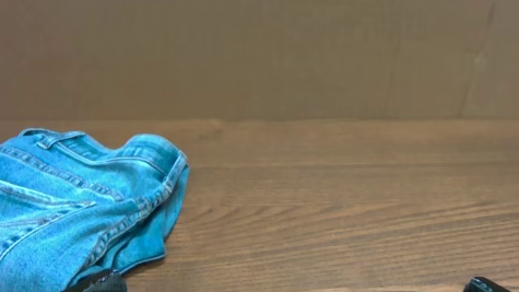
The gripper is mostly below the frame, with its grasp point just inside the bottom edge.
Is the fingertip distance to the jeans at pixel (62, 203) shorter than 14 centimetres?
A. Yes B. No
B
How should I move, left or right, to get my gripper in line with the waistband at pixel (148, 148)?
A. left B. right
A
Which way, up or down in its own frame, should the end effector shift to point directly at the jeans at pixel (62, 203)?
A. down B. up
A
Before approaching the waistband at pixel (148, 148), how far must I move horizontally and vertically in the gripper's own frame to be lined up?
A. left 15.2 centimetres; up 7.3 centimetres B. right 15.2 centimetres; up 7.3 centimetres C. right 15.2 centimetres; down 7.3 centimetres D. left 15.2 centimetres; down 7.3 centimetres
D
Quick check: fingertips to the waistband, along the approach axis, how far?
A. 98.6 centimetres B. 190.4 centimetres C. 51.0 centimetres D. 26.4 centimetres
D
